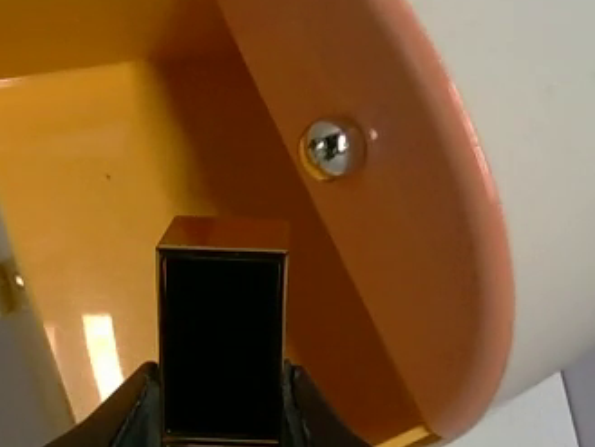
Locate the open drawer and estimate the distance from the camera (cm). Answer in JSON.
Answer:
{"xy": [64, 165], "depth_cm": 31.9}

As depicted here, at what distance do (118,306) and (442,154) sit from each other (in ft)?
0.518

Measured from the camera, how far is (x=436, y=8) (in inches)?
8.99

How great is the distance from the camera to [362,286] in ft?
0.887

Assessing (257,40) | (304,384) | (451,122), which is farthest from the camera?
(257,40)

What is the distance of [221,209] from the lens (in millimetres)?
342

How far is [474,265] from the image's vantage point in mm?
225

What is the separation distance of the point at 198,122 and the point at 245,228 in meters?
0.225

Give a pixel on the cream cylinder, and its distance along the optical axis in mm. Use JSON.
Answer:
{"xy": [579, 75], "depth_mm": 243}

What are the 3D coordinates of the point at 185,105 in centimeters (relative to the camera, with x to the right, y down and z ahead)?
(-5.5, -5.7, 35.4)

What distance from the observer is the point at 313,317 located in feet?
1.113

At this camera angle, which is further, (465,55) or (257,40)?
(257,40)

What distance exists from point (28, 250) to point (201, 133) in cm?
10.3

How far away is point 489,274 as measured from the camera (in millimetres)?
223

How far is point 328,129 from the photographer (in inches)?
9.80

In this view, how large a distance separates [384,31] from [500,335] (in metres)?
0.102

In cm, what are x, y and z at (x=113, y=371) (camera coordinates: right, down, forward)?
(-7.9, 6.3, 29.5)

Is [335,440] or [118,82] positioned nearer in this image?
[335,440]

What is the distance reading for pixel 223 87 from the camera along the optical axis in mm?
365

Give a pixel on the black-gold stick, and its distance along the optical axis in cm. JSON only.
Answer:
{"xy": [221, 310], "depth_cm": 12.6}
